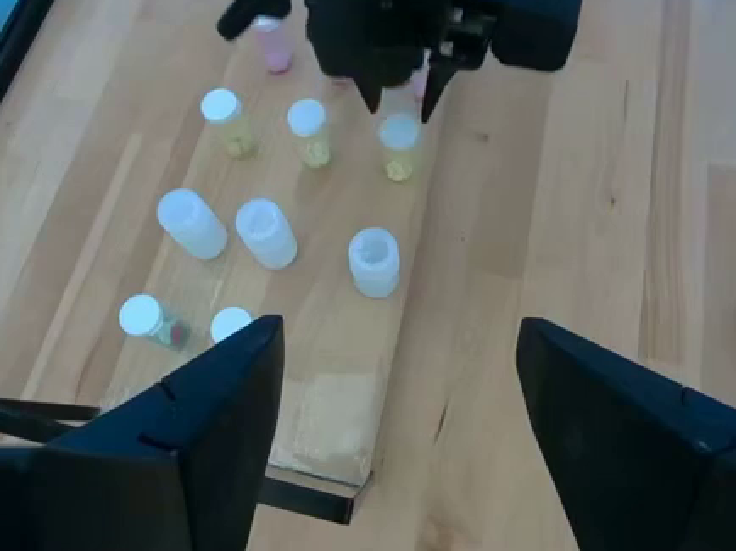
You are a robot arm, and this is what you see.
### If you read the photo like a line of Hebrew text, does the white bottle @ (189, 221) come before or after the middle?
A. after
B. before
A

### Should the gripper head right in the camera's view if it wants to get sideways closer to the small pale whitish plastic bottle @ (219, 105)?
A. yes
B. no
B

